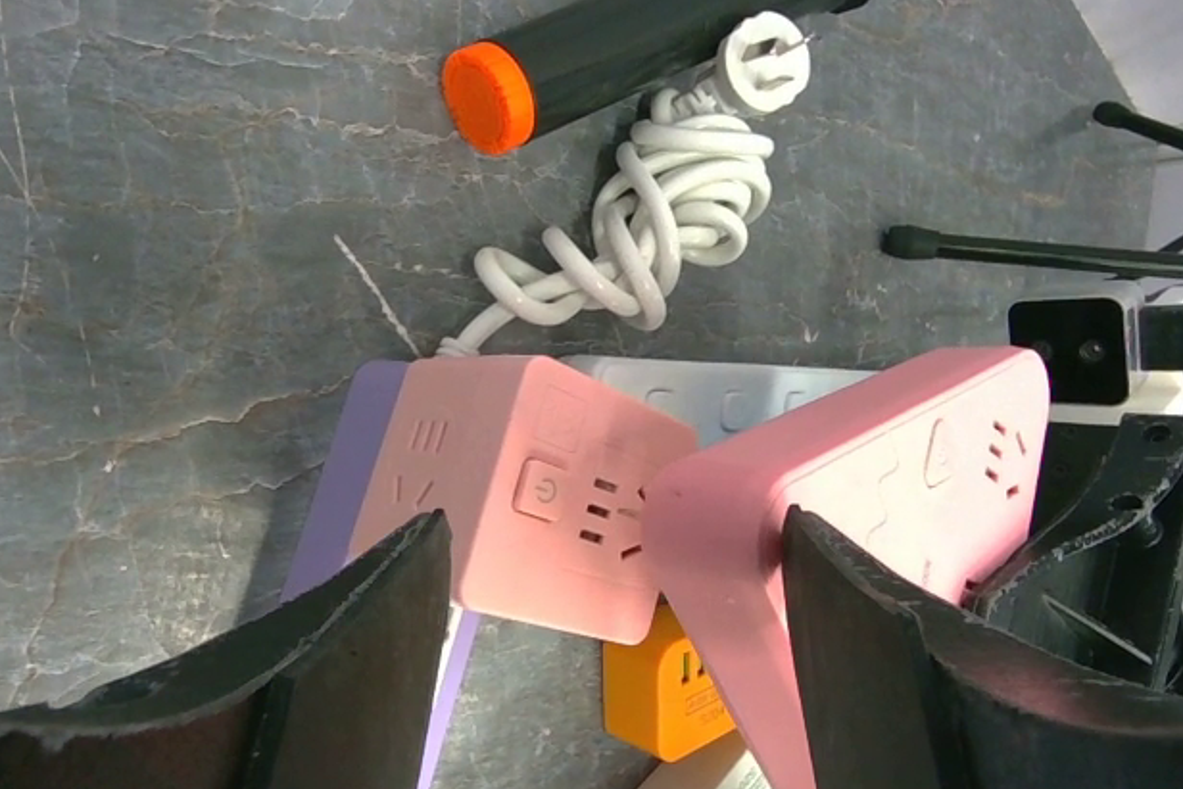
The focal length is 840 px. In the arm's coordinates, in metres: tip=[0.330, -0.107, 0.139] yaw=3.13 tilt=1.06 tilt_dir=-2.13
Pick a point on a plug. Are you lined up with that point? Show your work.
Plug: pixel (667, 718)
Going straight down, the gripper lands at: (476, 507)
Offset right in the image ~ 0.121 m
Offset up in the image ~ -0.098 m
Image right, in the arm's axes = (cos(yaw), sin(yaw)) = (cos(3.13), sin(3.13)) = (-1.000, 0.012)
Image up, in the arm's axes = (-sin(yaw), cos(yaw)) = (-0.012, -1.000)
Move = offset right * image right + offset up * image up = 0.121 * (-1.000, 0.012) + (-0.098) * (-0.012, -1.000) = (-0.120, 0.099) m
New position = tip + move = (0.330, -0.107) + (-0.120, 0.099) = (0.210, -0.008) m
Length of the move = sqrt((-0.120)**2 + 0.099**2) = 0.156 m
Lined up (within 0.02 m)? 0.156 >= 0.02, so no
